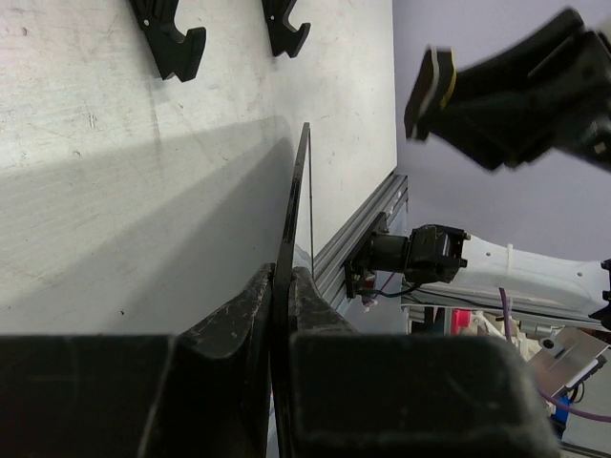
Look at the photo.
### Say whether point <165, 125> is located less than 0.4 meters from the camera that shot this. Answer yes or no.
Yes.

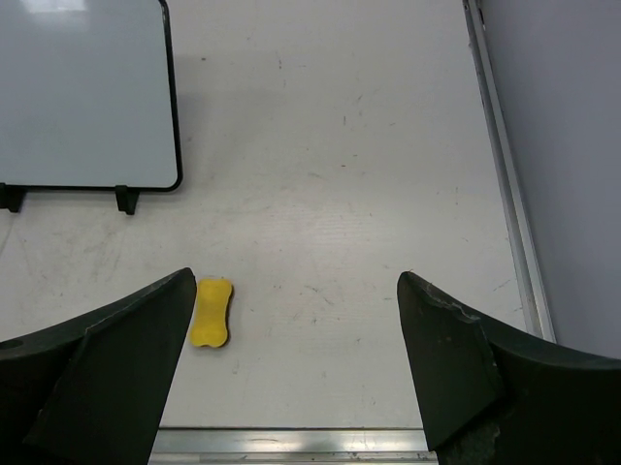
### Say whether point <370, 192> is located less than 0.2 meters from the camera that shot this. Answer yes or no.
No.

